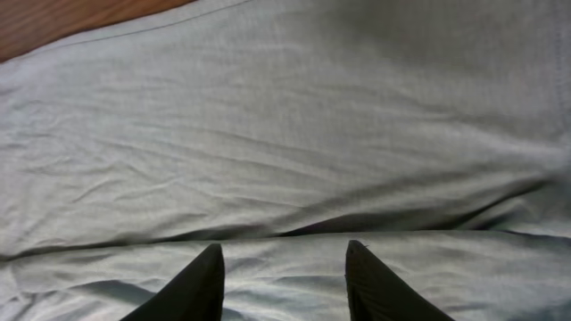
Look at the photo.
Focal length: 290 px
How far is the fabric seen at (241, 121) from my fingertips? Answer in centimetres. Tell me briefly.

Around 13.4 cm, I'd say.

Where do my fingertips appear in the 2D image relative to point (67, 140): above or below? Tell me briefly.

In the 2D image, the fingertips are below point (67, 140).

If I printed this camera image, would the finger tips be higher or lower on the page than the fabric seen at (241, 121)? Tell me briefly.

The finger tips are lower in the camera image.

